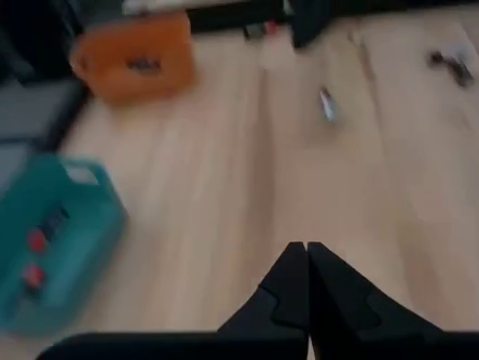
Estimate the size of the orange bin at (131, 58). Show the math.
Real span ~ 15.0 cm
Edges: (74, 70), (191, 51)
Span in the image = sqrt((191 - 74)**2 + (70 - 51)**2) = 119 px
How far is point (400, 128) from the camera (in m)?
0.372
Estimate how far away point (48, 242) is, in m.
0.338
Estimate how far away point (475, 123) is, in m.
0.361
